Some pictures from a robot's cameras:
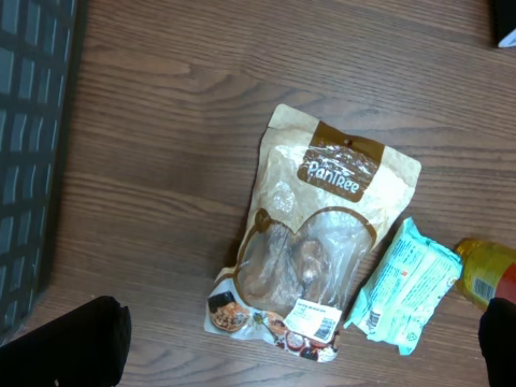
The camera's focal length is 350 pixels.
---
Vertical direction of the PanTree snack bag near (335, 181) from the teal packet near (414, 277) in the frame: up
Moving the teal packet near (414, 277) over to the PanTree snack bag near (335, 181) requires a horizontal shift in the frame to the left.
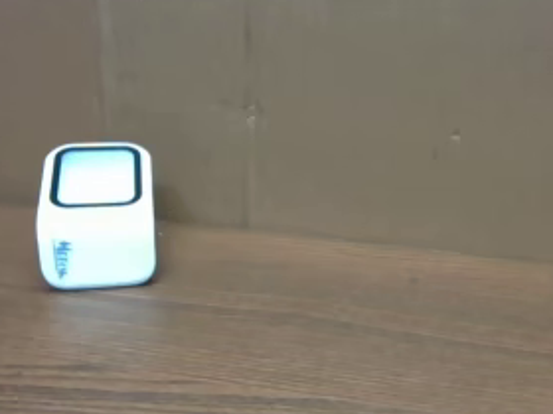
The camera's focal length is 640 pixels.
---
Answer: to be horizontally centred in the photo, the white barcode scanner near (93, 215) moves right.
